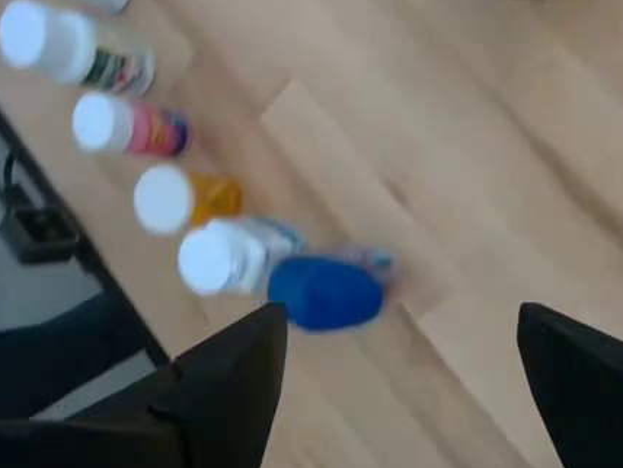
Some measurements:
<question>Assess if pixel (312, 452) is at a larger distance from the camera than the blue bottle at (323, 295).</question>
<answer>Yes.</answer>
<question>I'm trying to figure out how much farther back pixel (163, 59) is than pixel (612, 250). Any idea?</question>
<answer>5.5 inches.</answer>
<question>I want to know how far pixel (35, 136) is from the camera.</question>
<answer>18.8 inches.</answer>
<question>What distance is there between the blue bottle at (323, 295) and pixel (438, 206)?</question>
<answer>4.3 inches.</answer>
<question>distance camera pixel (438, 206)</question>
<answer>12.1 inches.</answer>
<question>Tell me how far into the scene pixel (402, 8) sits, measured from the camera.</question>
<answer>12.2 inches.</answer>
